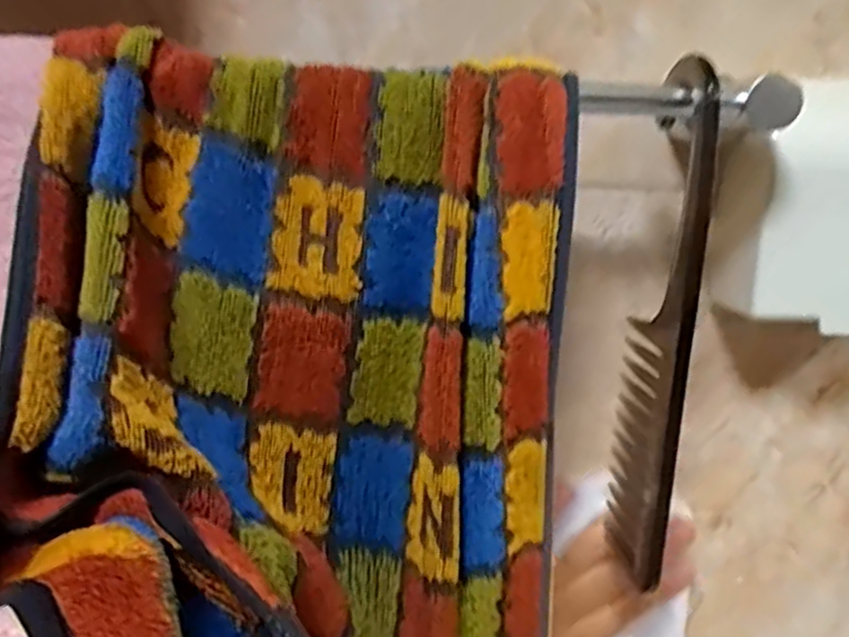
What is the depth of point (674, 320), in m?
0.272
